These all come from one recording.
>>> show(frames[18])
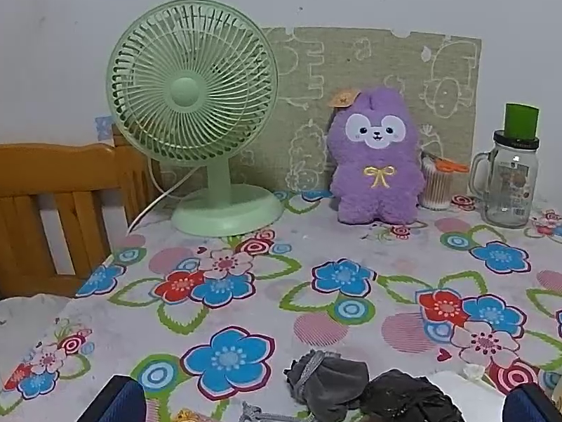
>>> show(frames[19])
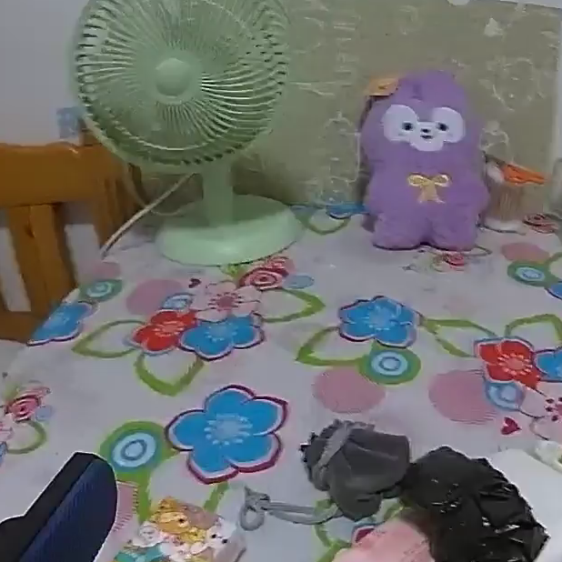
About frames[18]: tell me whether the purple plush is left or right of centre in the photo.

Right

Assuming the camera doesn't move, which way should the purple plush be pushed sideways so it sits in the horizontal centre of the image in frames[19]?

Left

